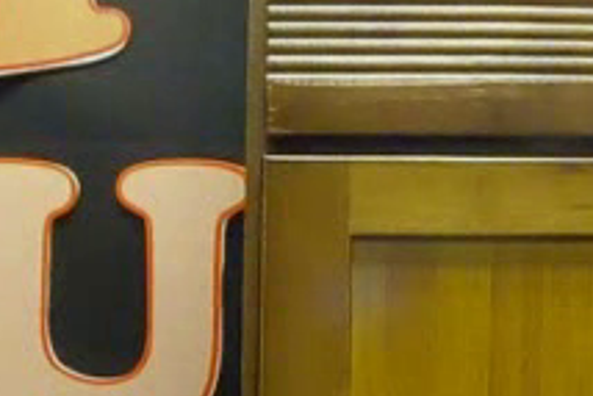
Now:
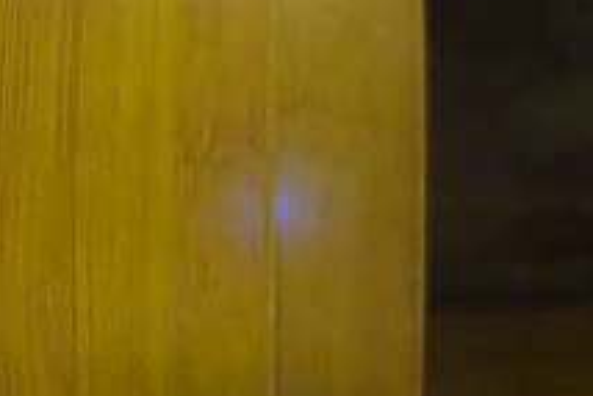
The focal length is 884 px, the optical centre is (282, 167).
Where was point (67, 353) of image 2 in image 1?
out of view
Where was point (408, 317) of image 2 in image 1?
out of view
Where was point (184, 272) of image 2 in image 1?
out of view
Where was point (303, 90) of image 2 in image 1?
out of view
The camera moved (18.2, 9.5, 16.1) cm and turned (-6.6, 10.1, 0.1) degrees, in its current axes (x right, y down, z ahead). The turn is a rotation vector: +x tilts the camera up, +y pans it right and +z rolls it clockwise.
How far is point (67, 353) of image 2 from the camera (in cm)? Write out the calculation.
In image 1: out of view, so can't triangulate
Depth by eye ~ 17.7 cm
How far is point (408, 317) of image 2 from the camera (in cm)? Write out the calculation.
In image 1: out of view, so can't triangulate
Depth by eye ~ 18.6 cm
